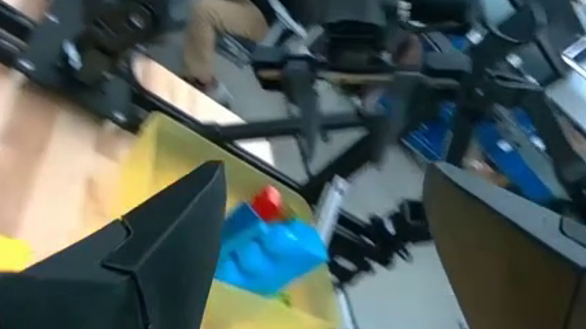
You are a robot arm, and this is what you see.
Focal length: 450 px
- gripper-frame in-plane gripper move to the yellow block seen at (3, 252): Left 20.3cm, then down 13.7cm.
- remaining stroke from the gripper tips to the yellow block seen at (3, 252): 14.6cm.
